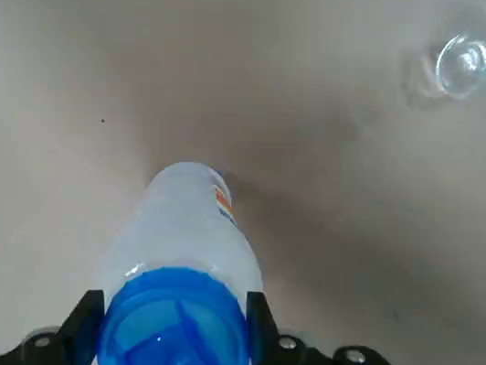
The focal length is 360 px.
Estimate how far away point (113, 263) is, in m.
0.15
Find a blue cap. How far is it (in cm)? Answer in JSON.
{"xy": [172, 347], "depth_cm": 11.9}
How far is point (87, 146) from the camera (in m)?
0.36
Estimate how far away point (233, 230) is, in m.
0.18
